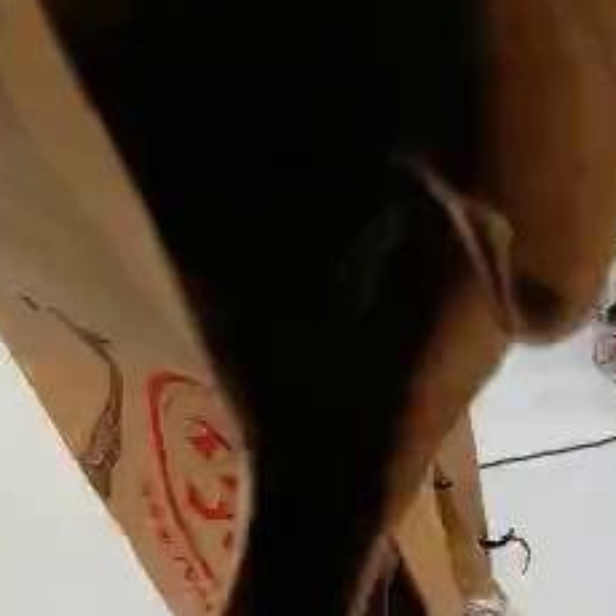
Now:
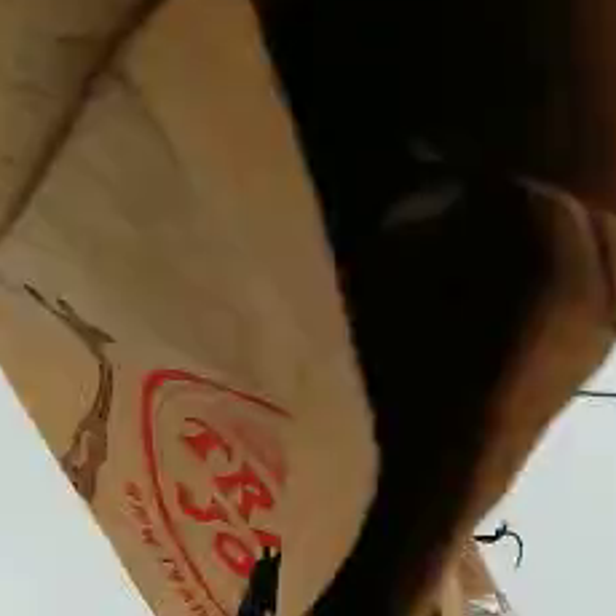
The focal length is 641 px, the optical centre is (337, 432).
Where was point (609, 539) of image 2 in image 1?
[537, 611]
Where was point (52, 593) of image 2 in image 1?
out of view
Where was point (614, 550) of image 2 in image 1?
out of view
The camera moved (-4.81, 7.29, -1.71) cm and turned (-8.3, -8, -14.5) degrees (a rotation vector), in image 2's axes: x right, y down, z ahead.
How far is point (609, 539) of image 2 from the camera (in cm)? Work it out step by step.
Same point in image 1: (537, 611)
Lens distortion: small
Without the rotation = (537, 611) rotated by (8.3, 8, 14.5) degrees = (589, 577)
Disparity in y = 577 - 539 = 38 px
Pixels from centre = 577 - 432 = 145 px
Depth = (focal length * move down - pixels from centre * move ahead) / disparity = (641 * 7.29 - 145 * (-1.71)) / 38 = (4672.89 - (-247.95)) / 38 = 4920.84 / 38 = 129.5 cm
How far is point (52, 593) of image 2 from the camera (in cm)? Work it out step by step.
Same point in image 1: out of view, so can't triangulate
Depth by eye ≈ 116.8 cm
